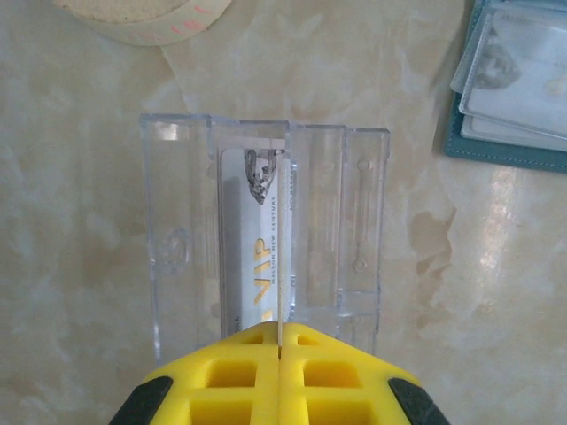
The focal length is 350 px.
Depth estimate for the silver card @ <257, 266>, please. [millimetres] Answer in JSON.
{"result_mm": 139}
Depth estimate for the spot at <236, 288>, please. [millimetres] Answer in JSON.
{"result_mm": 132}
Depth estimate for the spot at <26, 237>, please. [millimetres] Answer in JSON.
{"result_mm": 225}
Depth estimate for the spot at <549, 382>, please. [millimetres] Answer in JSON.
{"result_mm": 224}
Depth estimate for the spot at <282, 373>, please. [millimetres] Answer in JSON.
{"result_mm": 65}
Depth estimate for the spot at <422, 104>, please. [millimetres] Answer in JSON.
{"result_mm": 197}
